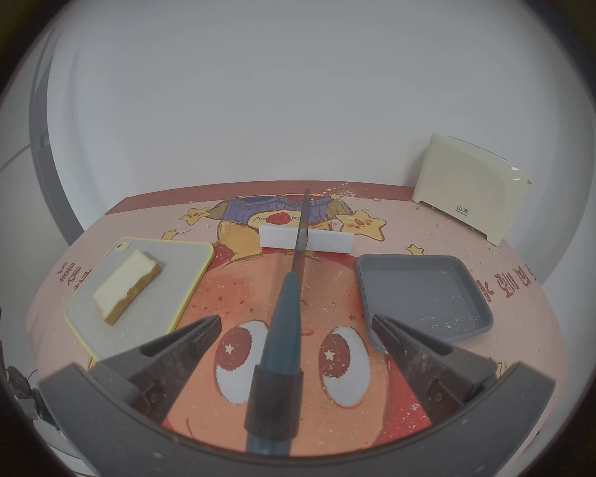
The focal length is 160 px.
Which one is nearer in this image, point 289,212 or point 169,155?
point 289,212

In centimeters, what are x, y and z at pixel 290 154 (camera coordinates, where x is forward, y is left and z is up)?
(35.6, 2.0, 20.0)

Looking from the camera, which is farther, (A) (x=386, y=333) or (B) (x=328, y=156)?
(B) (x=328, y=156)

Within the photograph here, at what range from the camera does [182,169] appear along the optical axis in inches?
14.85

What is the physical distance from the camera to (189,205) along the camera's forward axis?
0.31 meters

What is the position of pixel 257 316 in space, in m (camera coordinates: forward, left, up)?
(0.135, 0.037, -0.071)

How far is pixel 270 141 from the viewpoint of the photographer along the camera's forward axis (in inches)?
13.34

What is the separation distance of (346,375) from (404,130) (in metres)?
0.47

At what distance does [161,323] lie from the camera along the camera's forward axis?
11.5 centimetres

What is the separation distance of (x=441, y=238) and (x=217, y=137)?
52.1 centimetres

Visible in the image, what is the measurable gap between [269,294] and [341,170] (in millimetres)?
343

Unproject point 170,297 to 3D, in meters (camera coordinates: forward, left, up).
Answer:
(0.139, 0.138, -0.064)

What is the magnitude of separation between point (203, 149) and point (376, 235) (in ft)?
1.46

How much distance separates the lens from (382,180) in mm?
382

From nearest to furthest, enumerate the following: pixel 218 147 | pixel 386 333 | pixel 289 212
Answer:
pixel 386 333, pixel 289 212, pixel 218 147

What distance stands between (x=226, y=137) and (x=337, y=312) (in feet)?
1.39

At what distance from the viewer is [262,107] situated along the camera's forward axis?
0.29 meters

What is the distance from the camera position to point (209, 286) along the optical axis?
15.7 cm

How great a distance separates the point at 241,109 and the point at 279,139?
4.48 inches

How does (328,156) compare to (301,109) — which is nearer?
(301,109)

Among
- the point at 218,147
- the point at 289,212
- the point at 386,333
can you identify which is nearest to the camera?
the point at 386,333

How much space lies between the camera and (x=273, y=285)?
0.16 meters

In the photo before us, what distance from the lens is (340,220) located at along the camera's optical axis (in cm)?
25.5
